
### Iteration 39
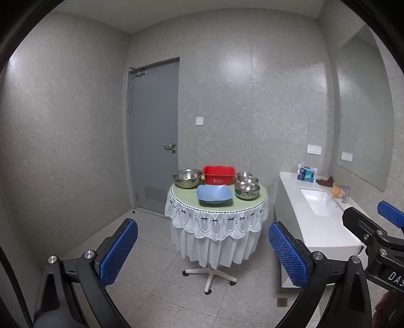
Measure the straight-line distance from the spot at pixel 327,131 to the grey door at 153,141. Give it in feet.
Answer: 7.2 feet.
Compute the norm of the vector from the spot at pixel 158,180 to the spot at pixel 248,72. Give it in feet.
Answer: 6.1 feet.
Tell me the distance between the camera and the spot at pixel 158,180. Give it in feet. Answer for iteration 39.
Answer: 7.5 feet.

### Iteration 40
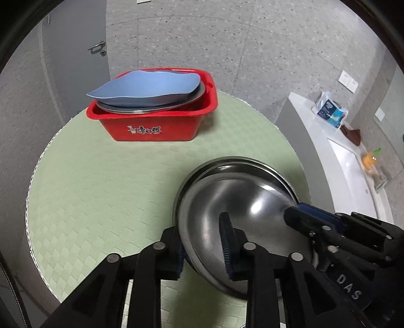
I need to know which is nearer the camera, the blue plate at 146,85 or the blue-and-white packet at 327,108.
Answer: The blue plate.
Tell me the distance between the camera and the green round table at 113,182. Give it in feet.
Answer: 0.8 feet.
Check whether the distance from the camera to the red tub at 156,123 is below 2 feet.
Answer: Yes.
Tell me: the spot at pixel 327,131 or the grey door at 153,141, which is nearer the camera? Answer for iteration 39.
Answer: The spot at pixel 327,131.
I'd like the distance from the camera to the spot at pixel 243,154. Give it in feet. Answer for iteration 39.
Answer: 5.7 feet.
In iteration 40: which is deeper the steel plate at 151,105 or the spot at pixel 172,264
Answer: The steel plate at 151,105.
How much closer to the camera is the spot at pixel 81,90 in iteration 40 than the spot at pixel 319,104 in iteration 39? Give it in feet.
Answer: 1.5 feet.
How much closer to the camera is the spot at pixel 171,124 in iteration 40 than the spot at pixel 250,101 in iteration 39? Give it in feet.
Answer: 4.3 feet.
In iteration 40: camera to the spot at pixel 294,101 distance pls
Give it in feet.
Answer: 2.6 feet.
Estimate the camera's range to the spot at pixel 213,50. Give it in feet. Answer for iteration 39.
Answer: 5.2 feet.
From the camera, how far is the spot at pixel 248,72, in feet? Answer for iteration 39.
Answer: 5.0 feet.
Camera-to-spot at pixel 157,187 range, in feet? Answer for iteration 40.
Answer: 0.8 feet.
